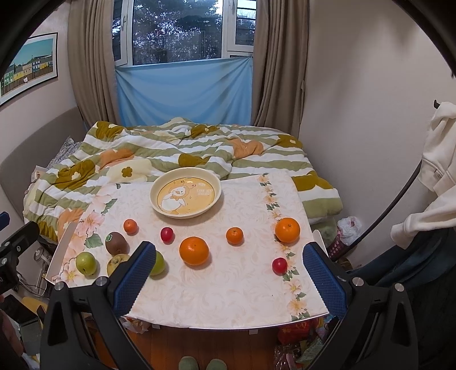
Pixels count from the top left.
Q1. Could you tell me whether the large orange at column 193, row 249 would fit into a gap 3 cm wide?
a: No
b: Yes
A1. a: No

Q2. Camera distance of the red cherry tomato at column 279, row 263?
a: 54.5 cm
b: 18.4 cm
c: 31.7 cm
A2. c: 31.7 cm

Q3. Depth to the flowery cloth at column 236, row 291, please.
a: 121.9 cm
b: 76.0 cm
c: 29.6 cm
d: 47.4 cm
A3. c: 29.6 cm

